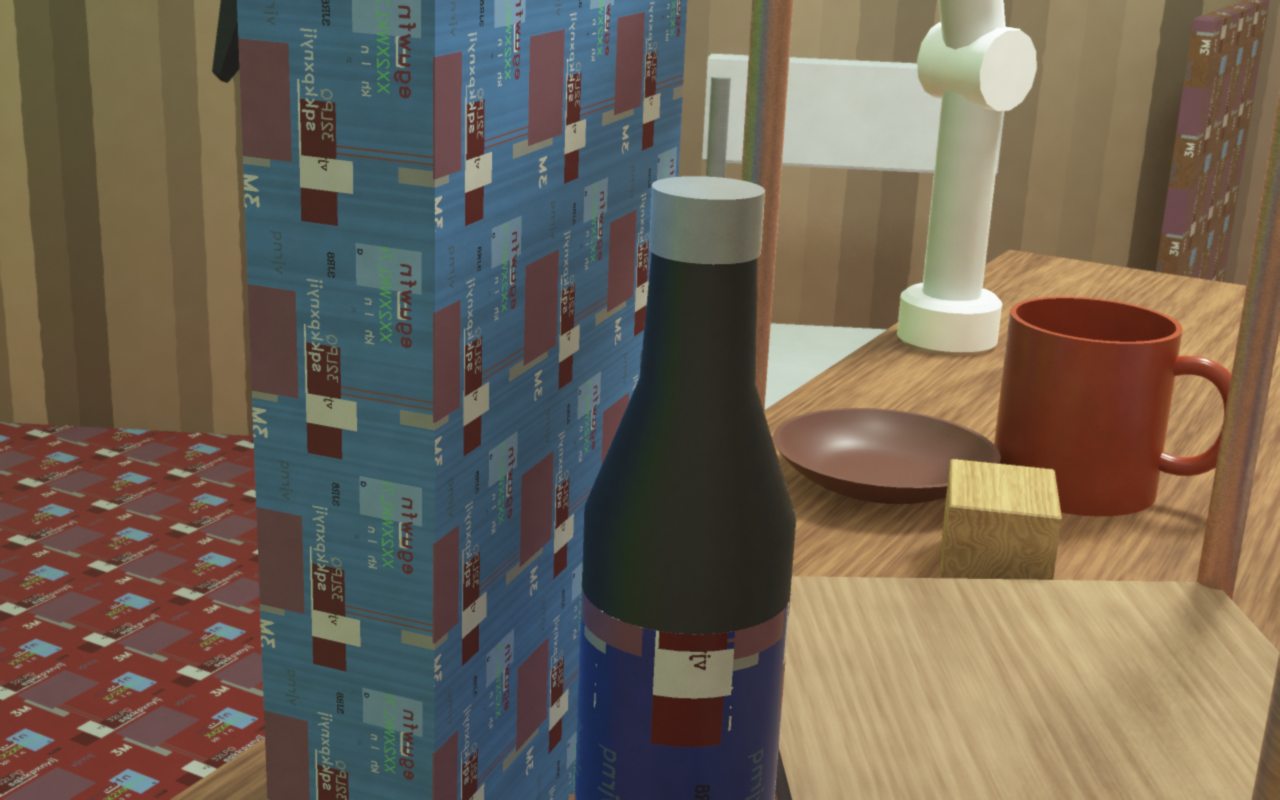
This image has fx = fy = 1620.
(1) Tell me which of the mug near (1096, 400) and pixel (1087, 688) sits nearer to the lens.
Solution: pixel (1087, 688)
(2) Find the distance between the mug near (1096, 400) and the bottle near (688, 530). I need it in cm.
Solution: about 43.9 cm
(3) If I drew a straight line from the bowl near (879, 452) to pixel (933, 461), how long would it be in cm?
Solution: about 3.0 cm
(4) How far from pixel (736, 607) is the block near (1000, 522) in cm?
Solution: about 31.4 cm
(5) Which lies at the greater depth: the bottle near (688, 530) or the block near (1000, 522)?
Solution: the block
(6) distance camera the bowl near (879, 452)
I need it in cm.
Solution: about 89.3 cm
